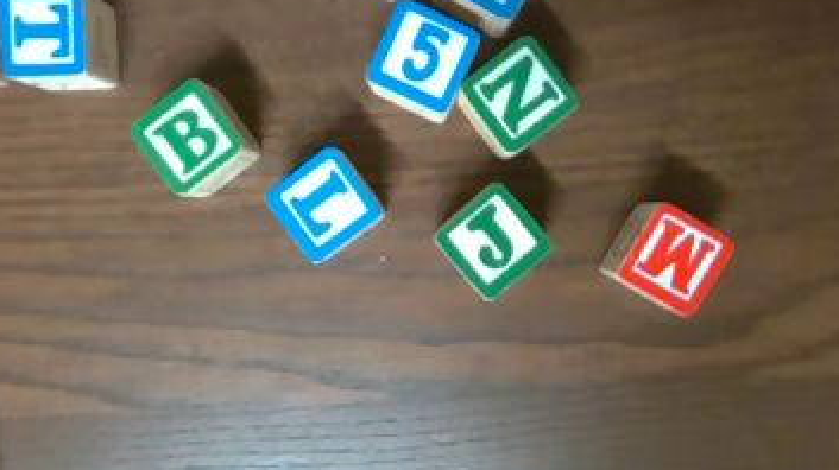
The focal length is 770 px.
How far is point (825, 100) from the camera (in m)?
0.28
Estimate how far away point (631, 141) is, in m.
0.29
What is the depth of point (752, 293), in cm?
29.3
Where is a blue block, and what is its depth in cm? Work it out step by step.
Pixel: (326, 207)
Edge pixels: (297, 169), (351, 241)
Apparent span = √((351 - 297)² + (241 - 169)²) = 90 px
Actual span ≈ 3.1 cm
Depth = focal length × actual span / apparent span = 770 × 3.1 / 90 = 26.5 cm
